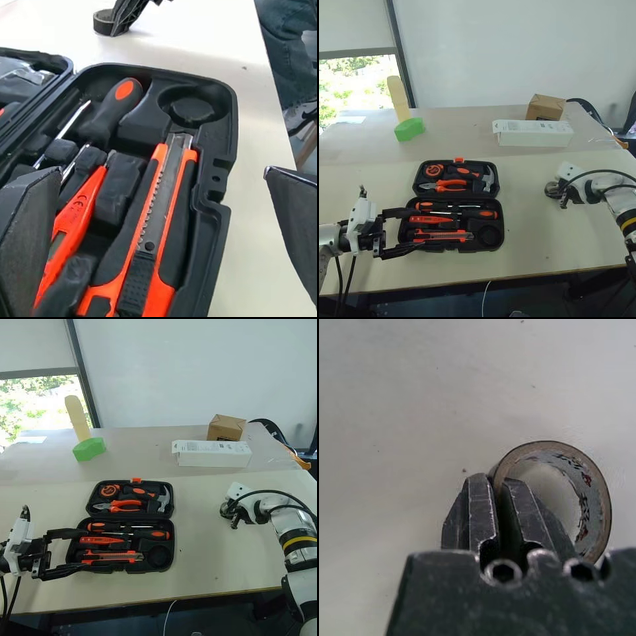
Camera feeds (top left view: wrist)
Q1. How far away from the viewer does the spot at pixel x=252, y=19 sit, in centimeters? Digits only.
A1. 48.6

Q2. How far away from the viewer does the spot at pixel x=114, y=232 sit, in centimeters? Digits only.
A2. 17.0

Q3. How far away from the viewer does the slim orange tester at x=75, y=230 sit, in centimeters? Digits only.
A3. 15.7

Q4. How far away from the viewer does the spot at pixel x=192, y=205 sit, in centimeters? Digits only.
A4. 17.2

Q5. How far away from the viewer does the spot at pixel x=31, y=104 sit, in centimeters? Digits only.
A5. 22.9

Q6. How far away from the viewer does the spot at pixel x=148, y=154 sit, in centimeters? Digits only.
A6. 22.4

Q7. Quick one: depth of the spot at pixel x=202, y=249, in centimeters? Digits only.
A7. 15.0

